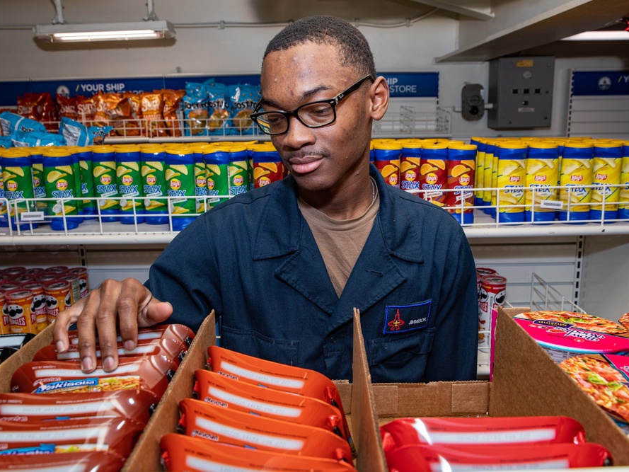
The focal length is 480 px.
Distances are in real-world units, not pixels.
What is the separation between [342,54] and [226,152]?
2.81 ft

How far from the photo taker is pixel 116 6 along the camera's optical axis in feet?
12.4

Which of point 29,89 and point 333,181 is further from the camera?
point 29,89

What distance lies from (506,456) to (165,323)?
973mm

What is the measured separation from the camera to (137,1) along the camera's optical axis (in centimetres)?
378

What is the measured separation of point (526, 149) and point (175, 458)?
181cm

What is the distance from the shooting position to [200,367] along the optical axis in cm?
89

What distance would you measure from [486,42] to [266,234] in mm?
2101

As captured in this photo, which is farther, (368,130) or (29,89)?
(29,89)

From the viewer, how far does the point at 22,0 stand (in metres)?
3.72

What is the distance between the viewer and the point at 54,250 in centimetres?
262

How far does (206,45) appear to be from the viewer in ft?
12.6

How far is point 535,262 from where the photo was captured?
106 inches

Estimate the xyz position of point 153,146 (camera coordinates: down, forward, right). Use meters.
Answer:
(-0.39, 2.07, -0.70)

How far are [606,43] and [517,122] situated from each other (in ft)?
3.43

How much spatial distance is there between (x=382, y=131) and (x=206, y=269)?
2608mm

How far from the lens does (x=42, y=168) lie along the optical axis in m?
2.00

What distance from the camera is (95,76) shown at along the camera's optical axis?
3.76 m

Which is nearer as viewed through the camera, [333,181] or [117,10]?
[333,181]

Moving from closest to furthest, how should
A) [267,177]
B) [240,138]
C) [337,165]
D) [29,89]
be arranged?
[337,165] < [267,177] < [240,138] < [29,89]

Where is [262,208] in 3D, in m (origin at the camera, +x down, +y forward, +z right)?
(-0.09, 1.52, -0.17)

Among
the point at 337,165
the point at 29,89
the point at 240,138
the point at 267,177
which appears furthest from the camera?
the point at 29,89

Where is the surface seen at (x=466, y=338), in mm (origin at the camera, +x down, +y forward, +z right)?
(327, 1539, 484)
